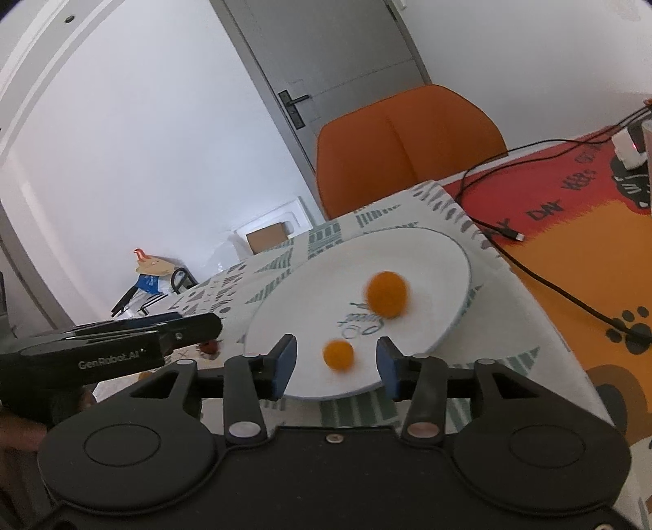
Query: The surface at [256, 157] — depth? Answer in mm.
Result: Close to 1599 millimeters.
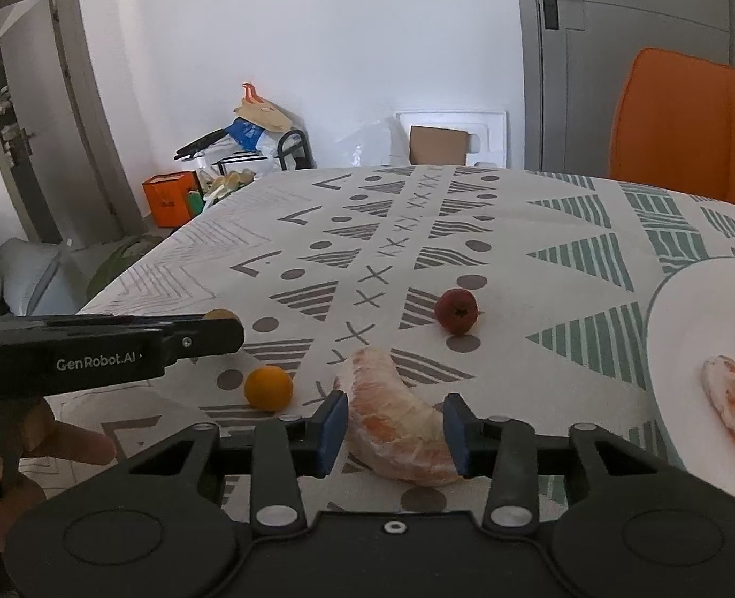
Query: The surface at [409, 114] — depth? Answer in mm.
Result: Close to 1546 millimeters.
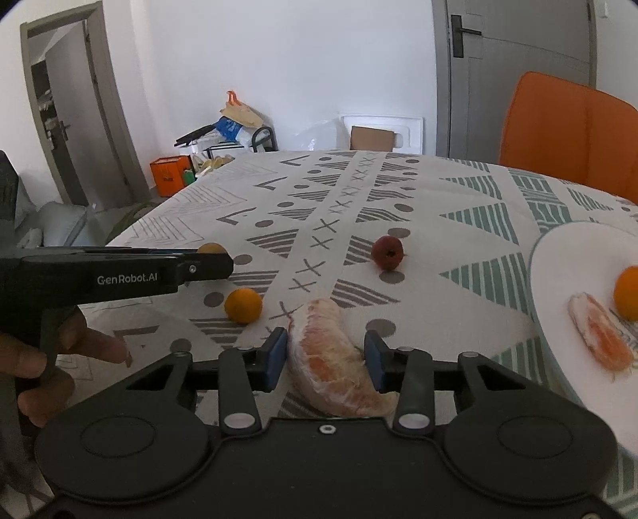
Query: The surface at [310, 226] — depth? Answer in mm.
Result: Close to 266 millimeters.
